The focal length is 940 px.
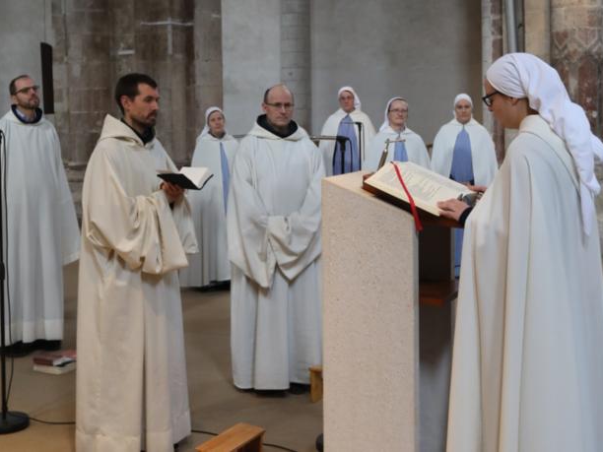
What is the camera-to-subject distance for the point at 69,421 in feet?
18.7

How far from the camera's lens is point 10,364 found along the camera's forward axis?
7.09 metres

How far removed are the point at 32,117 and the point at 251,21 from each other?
1181 centimetres

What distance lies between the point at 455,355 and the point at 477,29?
14.5 meters

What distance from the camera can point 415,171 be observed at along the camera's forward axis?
3447mm

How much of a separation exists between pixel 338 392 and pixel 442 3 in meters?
14.8

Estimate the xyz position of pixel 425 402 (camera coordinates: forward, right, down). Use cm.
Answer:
(383, 51, 72)

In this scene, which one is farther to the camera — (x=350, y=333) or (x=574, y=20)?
(x=574, y=20)

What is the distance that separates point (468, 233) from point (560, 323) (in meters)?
0.44

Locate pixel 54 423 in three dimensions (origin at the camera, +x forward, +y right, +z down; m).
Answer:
(5.67, -1.49, 1.20)

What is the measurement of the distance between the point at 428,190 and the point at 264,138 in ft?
10.4

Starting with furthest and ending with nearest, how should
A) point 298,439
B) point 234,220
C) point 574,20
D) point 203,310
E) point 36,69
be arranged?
point 36,69
point 574,20
point 203,310
point 234,220
point 298,439

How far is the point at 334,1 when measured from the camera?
18.2 meters

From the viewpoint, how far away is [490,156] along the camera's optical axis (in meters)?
10.1

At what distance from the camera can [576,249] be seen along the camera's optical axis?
10.9 ft

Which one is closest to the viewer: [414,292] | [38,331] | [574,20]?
[414,292]

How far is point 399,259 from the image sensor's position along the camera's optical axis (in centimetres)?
325

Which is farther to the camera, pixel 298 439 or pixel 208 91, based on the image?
pixel 208 91

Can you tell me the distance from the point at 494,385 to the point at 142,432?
229 cm

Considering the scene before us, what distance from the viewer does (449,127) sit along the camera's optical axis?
10288mm

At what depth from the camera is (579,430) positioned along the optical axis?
3.24 metres

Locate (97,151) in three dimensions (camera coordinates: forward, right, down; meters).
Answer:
(4.88, -1.07, -0.39)
